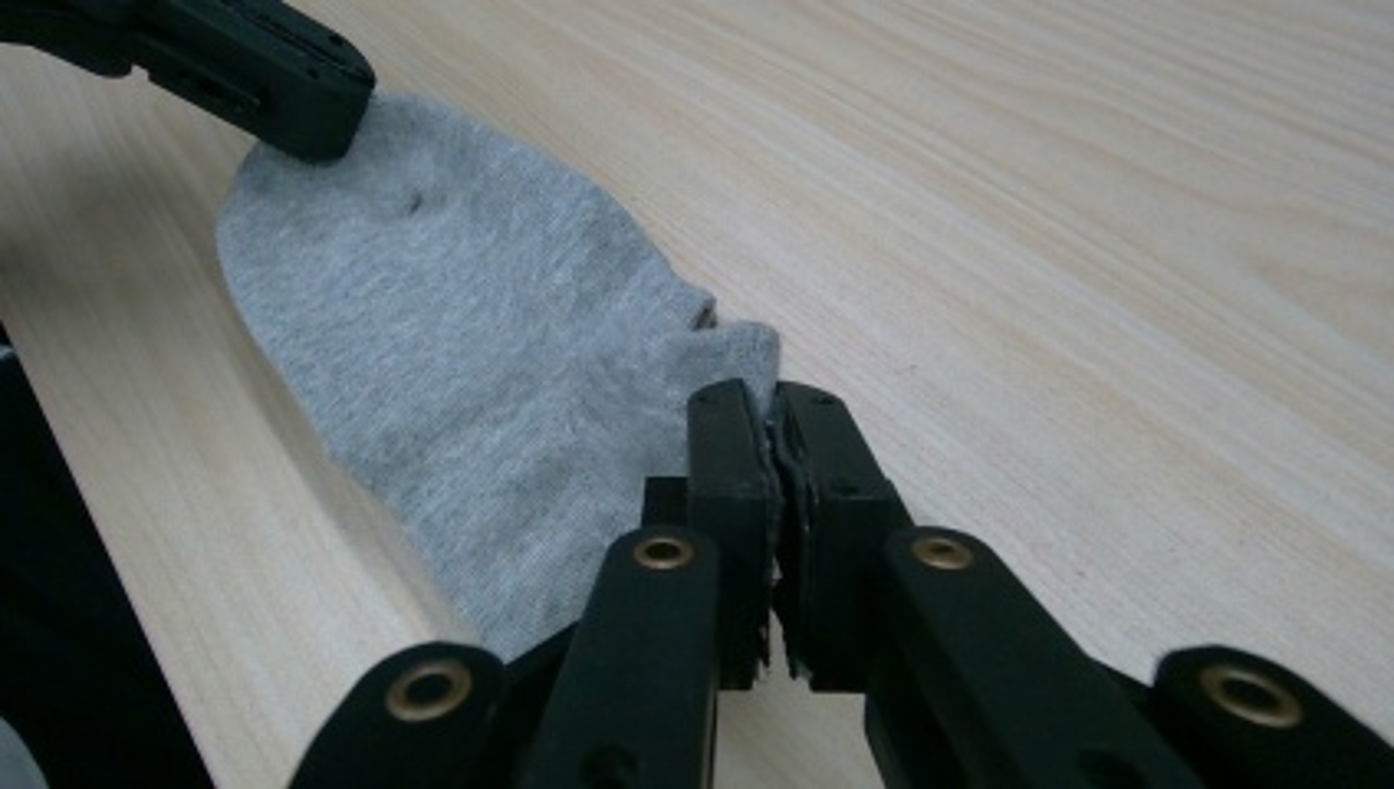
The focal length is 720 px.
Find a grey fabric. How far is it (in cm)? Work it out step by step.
Pixel: (491, 340)
Opposite edges: (343, 462), (593, 186)
Apparent size = √((593 − 343)² + (462 − 186)²) = 372 px
Physical size ≈ 8.2 cm
Depth = focal length × physical size / apparent size = 720 × 8.2 / 372 = 15.9 cm
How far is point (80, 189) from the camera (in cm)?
22.5
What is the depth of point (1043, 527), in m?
0.146
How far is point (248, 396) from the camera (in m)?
0.180
